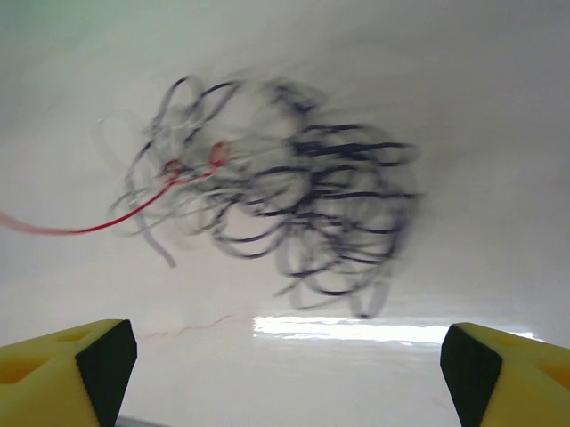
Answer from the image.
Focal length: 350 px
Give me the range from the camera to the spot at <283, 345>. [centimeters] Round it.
21 cm
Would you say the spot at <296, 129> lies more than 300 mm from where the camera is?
Nope
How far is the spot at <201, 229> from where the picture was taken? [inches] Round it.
9 in
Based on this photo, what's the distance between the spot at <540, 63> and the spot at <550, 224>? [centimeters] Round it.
7 cm
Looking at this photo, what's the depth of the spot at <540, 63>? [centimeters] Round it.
14 cm
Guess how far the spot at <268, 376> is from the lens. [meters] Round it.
0.21 m
